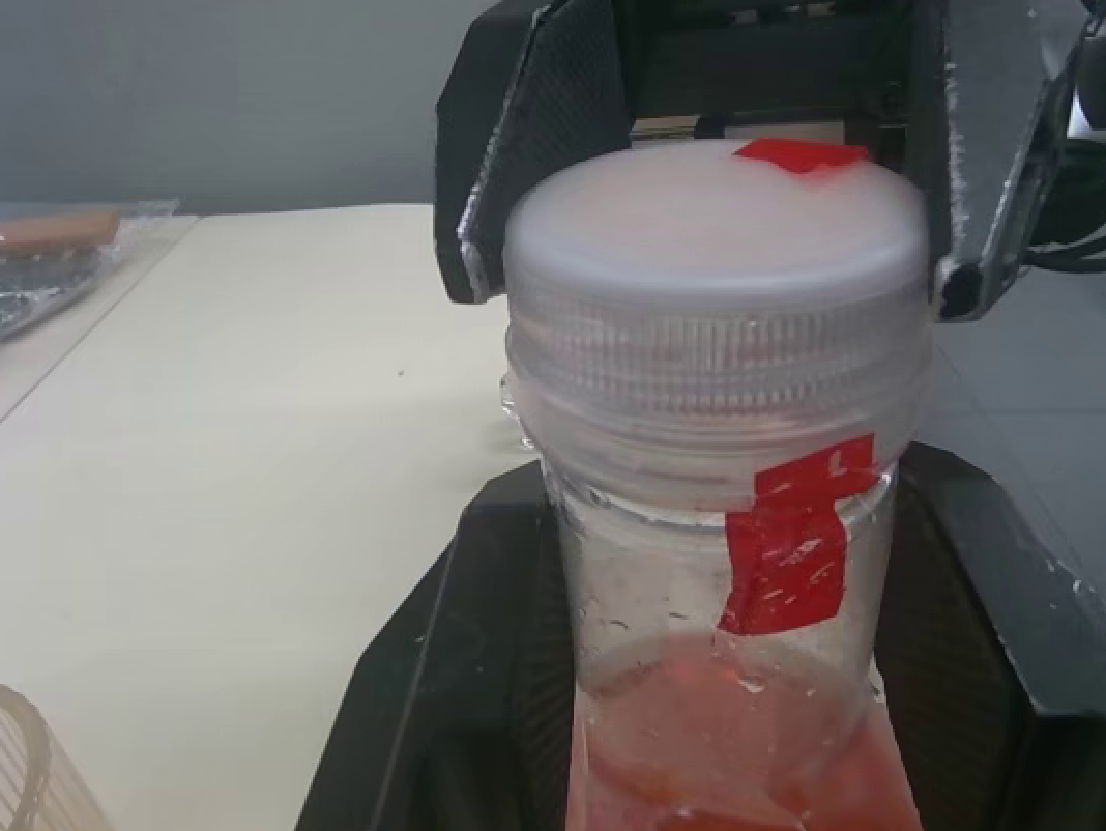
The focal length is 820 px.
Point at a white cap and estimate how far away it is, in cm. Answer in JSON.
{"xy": [721, 299], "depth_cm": 5.6}
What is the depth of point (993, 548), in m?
0.06
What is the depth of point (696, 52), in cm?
12.0
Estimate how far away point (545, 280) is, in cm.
6.1
